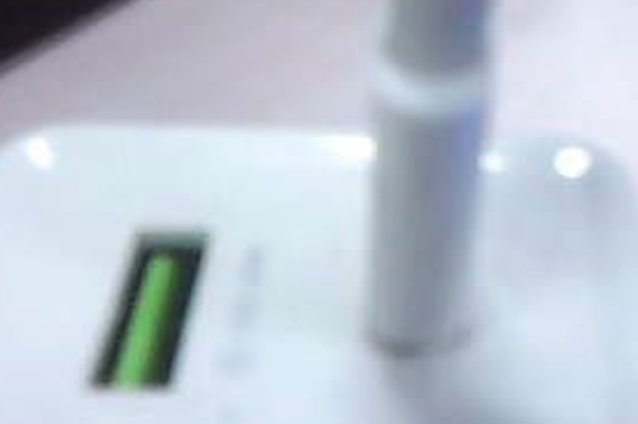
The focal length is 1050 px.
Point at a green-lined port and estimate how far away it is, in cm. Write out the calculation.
Position in the image: (143, 348)
Opposite edges: (130, 388), (172, 240)
Apparent size = √((172 - 130)² + (388 - 240)²) = 154 px
Actual size ≈ 1.1 cm
Depth = focal length × actual size / apparent size = 1050 × 1.1 / 154 = 7.5 cm
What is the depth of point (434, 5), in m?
0.064
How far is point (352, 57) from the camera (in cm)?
25.3
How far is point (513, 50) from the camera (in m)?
0.261
